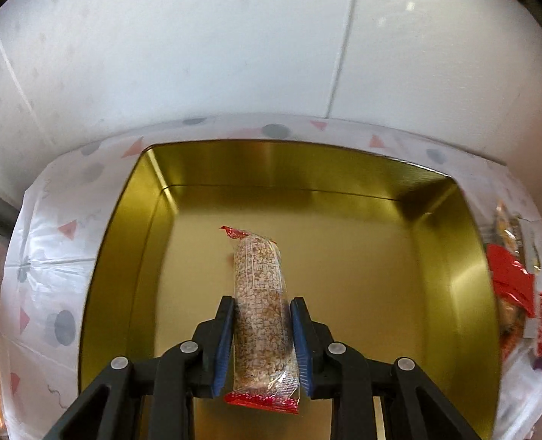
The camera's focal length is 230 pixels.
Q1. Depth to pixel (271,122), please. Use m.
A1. 0.226 meters

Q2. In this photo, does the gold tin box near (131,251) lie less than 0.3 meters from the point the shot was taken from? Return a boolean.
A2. True

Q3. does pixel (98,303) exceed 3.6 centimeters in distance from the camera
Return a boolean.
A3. True

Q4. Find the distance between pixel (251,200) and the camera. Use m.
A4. 0.169 meters

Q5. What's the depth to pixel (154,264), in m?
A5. 0.137 meters

